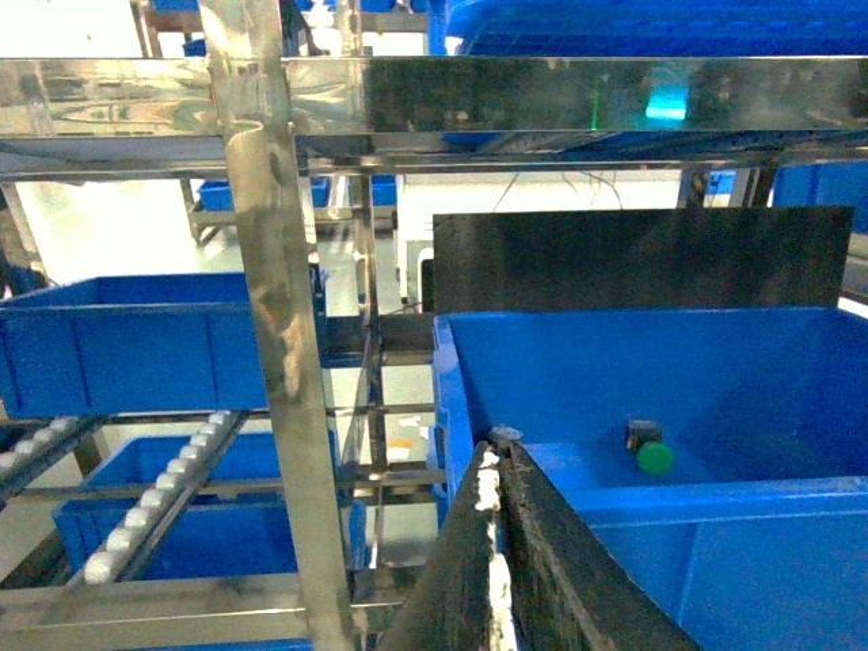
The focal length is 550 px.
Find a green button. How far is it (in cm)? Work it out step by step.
Pixel: (655, 457)
Edges: (639, 450), (671, 466)
Size in the image = √((671 − 639)² + (466 − 450)²) = 36 px
True size ≈ 3.6 cm
Depth = focal length × true size ÷ size in the image = 550 × 3.6 ÷ 36 = 55.0 cm
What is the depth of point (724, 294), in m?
0.639
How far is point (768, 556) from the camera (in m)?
0.329
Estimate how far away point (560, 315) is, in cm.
61.1
